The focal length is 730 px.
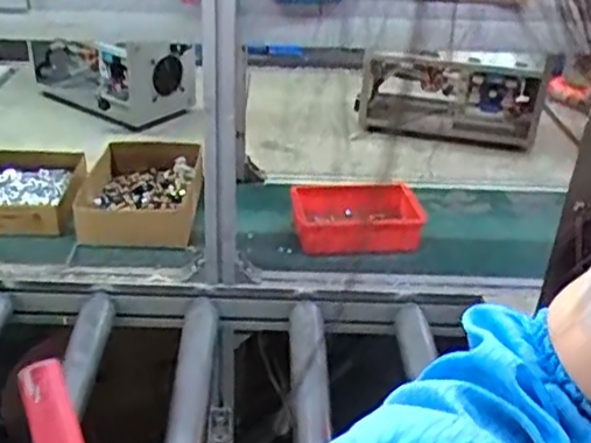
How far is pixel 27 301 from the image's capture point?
1.003 meters

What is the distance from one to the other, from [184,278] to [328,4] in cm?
42.2

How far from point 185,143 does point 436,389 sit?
97.8cm

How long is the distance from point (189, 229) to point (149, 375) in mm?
530

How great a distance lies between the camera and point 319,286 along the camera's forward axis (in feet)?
3.456

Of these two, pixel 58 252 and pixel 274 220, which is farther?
pixel 274 220

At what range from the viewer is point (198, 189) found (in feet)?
3.916

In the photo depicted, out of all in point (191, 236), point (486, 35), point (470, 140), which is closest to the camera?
point (486, 35)

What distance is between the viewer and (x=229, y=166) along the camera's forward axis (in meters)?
1.002

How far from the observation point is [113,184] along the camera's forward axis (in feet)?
4.044

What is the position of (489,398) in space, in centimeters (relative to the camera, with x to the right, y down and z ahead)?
(8.7, 8.0, 33.3)

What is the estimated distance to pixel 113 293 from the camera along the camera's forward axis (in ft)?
3.311

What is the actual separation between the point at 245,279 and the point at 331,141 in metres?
0.585

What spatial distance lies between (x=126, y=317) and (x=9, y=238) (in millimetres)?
207

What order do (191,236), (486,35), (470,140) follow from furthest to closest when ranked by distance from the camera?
(470,140), (191,236), (486,35)

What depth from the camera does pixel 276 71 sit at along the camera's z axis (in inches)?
69.61

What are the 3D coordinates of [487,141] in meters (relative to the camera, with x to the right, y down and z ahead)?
(0.393, -0.163, 1.507)

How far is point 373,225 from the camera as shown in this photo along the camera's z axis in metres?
1.173

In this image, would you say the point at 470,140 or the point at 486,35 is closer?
the point at 486,35

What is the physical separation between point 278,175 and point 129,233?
0.371m

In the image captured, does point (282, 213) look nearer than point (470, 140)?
Yes

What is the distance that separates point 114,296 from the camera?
1.010 metres

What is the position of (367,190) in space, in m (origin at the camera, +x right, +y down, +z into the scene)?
(0.124, -0.053, 1.255)
